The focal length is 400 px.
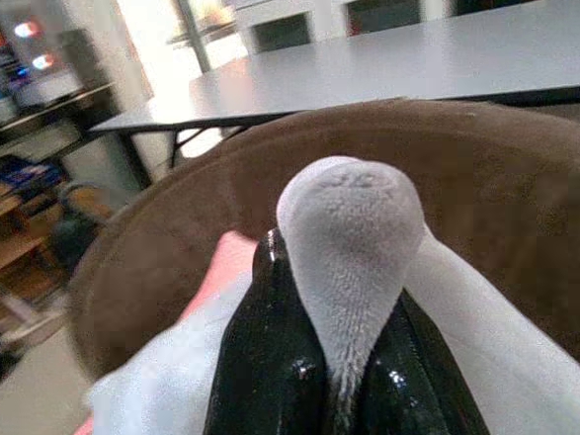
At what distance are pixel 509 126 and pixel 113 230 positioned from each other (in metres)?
0.592

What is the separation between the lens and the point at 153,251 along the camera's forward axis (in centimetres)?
63.2

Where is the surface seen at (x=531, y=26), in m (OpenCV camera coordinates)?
(0.492, -0.391, 0.820)

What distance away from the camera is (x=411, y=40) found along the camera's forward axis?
1004 millimetres

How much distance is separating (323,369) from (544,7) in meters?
1.172

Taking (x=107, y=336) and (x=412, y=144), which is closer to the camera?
(x=412, y=144)

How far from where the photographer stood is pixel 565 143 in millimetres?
426

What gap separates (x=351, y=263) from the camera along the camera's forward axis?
6.0 cm

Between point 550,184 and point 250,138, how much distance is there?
436 millimetres

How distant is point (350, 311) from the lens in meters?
0.060

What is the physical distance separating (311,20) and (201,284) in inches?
40.07

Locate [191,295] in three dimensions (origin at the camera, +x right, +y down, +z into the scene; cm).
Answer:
(-16.0, 12.6, 64.9)

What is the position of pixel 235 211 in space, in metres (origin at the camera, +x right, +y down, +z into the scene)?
(-0.088, -0.010, 0.651)

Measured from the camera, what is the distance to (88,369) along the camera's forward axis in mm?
622

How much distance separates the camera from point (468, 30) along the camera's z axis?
3.042 feet

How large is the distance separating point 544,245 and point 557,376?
0.364 meters

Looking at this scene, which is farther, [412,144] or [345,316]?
[412,144]

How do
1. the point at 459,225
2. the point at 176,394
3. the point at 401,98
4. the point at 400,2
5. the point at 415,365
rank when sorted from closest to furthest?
the point at 415,365, the point at 176,394, the point at 459,225, the point at 401,98, the point at 400,2

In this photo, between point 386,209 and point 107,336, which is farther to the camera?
point 107,336

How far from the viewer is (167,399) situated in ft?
0.310

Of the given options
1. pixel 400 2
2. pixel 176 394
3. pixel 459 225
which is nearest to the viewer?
pixel 176 394

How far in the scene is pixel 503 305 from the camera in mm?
101

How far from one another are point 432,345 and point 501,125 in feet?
1.622
